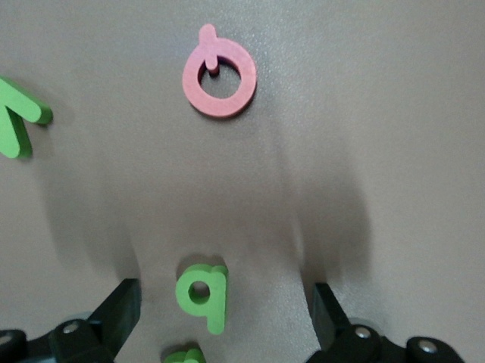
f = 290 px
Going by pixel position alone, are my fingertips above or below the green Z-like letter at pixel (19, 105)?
below
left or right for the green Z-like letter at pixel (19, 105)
left
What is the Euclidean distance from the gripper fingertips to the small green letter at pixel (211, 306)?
~0.025 meters
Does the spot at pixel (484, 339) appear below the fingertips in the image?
yes
